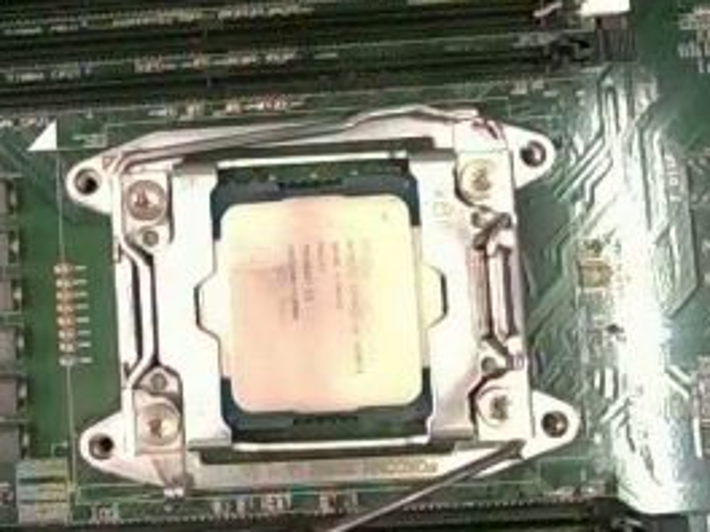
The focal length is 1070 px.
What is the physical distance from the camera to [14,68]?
0.718 feet

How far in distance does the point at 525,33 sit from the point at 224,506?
0.117 metres

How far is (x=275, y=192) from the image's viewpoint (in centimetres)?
22.3

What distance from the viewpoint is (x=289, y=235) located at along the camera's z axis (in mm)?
220

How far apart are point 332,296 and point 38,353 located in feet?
0.206

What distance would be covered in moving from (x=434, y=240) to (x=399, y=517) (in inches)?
2.25

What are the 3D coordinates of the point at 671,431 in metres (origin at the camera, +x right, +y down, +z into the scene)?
(0.063, 0.033, 0.238)

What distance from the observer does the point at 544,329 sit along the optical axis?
0.234 m

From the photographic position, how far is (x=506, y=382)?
228 millimetres

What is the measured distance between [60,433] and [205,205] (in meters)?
0.057

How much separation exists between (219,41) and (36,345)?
0.248ft

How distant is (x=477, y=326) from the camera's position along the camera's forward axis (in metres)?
0.226

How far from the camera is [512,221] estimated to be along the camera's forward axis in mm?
228

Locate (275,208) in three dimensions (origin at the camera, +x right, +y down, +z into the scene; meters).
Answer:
(-0.016, -0.012, 0.219)

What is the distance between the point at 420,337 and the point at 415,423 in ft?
0.059

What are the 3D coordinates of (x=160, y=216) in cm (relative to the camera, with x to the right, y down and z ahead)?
(-4.0, -1.0, 21.9)

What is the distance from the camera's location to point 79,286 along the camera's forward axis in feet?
0.728

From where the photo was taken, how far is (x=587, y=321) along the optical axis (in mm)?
235
